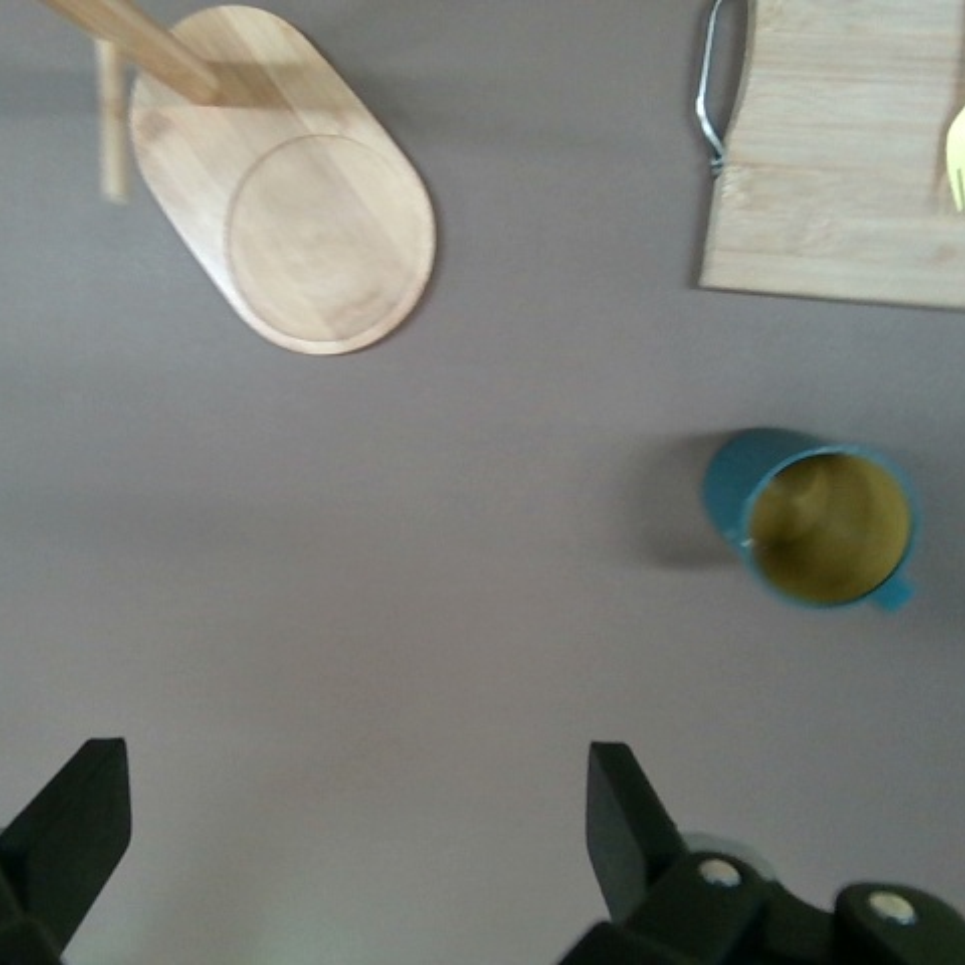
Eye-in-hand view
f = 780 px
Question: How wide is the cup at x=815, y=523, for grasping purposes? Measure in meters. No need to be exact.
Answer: 0.11 meters or so.

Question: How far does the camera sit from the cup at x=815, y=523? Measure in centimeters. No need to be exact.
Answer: I'd say 46 centimeters.

